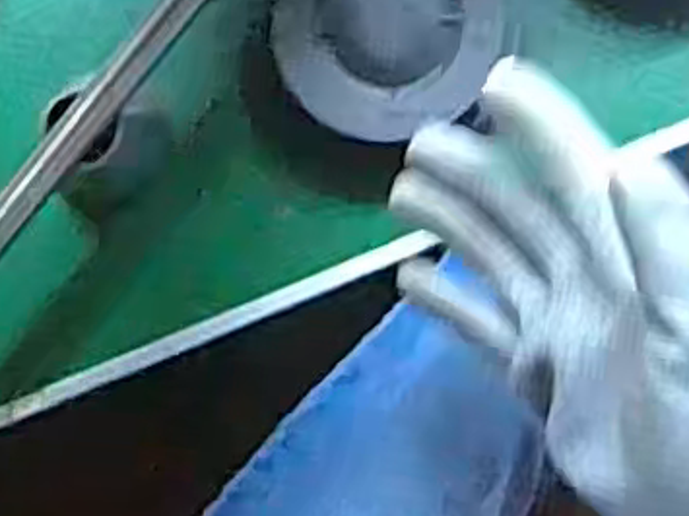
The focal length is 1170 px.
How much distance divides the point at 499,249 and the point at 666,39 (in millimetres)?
204

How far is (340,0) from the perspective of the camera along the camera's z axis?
56.0 cm

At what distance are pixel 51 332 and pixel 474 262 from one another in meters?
0.262

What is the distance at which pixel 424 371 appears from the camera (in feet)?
1.638

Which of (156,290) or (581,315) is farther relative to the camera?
(156,290)

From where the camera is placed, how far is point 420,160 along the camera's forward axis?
432mm

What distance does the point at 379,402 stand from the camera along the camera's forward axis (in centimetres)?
51.5

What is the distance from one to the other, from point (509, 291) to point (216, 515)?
0.710ft

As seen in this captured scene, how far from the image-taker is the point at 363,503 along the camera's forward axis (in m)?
0.518

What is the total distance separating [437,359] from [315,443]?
79 millimetres

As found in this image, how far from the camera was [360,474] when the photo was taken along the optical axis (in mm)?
516

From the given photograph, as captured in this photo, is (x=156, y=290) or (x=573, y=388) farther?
(x=156, y=290)

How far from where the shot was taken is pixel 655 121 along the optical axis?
0.585 meters

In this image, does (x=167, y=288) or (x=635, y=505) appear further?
(x=167, y=288)

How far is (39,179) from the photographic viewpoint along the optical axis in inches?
20.60

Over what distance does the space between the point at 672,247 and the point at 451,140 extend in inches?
4.30

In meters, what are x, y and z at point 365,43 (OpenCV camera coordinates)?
(0.010, -0.102, 0.557)

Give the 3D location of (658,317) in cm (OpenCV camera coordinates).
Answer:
(9.3, 1.8, 34.7)

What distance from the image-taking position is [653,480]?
36.4cm

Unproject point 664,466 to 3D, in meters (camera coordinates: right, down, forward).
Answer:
(0.097, 0.063, 0.357)

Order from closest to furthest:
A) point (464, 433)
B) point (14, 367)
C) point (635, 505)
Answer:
1. point (635, 505)
2. point (464, 433)
3. point (14, 367)

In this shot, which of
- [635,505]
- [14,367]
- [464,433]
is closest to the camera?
[635,505]

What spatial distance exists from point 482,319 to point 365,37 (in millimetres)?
176
